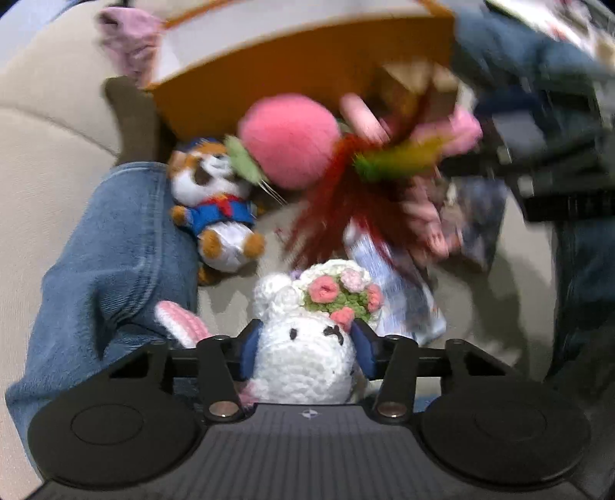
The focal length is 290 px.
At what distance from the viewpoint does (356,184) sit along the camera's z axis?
22.2cm

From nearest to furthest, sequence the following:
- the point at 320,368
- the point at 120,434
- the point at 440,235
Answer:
1. the point at 120,434
2. the point at 320,368
3. the point at 440,235

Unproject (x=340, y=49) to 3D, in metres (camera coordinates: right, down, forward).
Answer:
(0.031, -0.196, 0.218)

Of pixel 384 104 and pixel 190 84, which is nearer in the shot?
pixel 190 84

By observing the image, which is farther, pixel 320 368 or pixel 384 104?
pixel 384 104

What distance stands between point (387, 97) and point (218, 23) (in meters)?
0.280

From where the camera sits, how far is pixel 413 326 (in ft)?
0.694

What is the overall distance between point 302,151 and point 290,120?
0.098 ft

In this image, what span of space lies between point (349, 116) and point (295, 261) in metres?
0.163

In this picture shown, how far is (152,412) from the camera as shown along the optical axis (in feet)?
0.171

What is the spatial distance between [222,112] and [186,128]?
0.131 ft

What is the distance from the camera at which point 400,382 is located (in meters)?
0.071

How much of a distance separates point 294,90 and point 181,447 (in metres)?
0.291

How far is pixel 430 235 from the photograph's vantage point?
0.671ft

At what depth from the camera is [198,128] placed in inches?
10.02

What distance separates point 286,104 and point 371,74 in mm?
110

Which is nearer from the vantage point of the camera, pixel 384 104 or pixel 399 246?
pixel 399 246

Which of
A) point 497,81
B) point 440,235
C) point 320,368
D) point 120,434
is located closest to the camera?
point 120,434

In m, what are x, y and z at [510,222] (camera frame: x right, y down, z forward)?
(0.204, -0.034, 0.235)

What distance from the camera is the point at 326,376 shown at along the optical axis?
10.3 centimetres

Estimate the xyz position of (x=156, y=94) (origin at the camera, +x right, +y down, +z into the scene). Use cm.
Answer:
(-13.6, -14.6, 20.0)

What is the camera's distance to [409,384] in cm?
7.0

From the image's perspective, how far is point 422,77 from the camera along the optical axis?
0.231m
